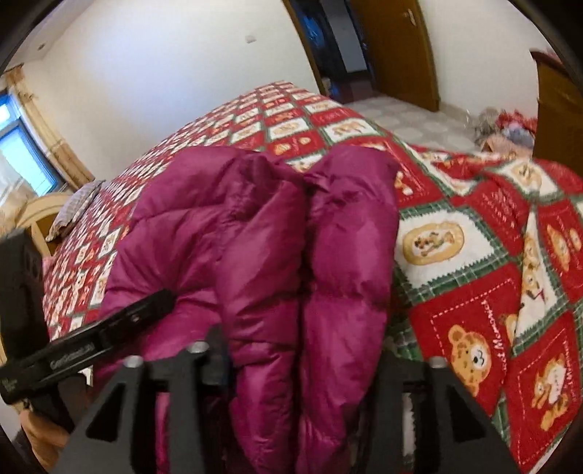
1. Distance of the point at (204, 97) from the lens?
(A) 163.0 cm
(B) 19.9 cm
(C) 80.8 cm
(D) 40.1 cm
(A)
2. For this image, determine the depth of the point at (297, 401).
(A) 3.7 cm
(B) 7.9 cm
(B)
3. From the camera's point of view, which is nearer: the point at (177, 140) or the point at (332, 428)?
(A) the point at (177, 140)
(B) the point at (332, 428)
(B)
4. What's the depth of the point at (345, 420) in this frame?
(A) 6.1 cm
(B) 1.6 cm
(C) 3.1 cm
(A)
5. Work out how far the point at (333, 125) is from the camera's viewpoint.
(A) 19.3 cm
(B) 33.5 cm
(B)
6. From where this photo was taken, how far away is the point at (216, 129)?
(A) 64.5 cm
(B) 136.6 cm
(A)
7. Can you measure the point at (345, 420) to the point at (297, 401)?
2.5 cm
